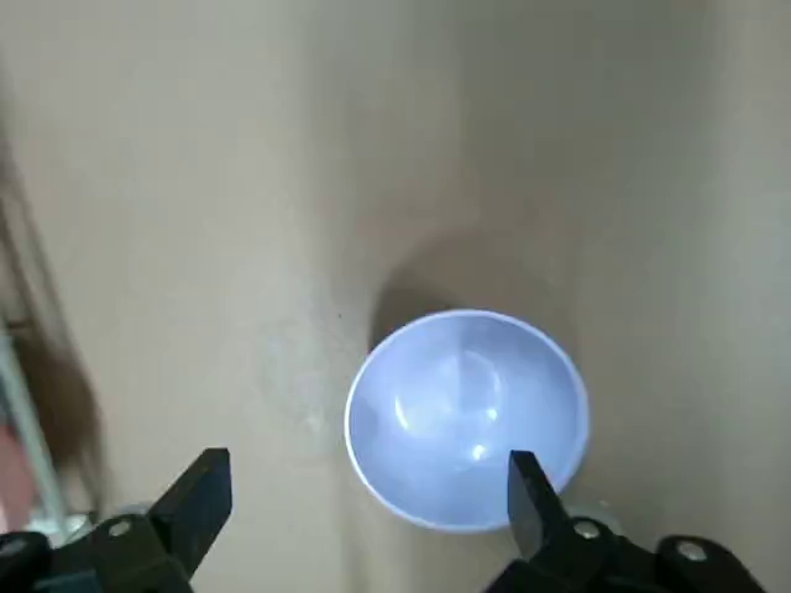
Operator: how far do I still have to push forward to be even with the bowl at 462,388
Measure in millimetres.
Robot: Roughly 145 mm ahead of the tips.
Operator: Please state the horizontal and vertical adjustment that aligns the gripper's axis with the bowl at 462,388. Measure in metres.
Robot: Shift 0.047 m to the right and 0.021 m down.
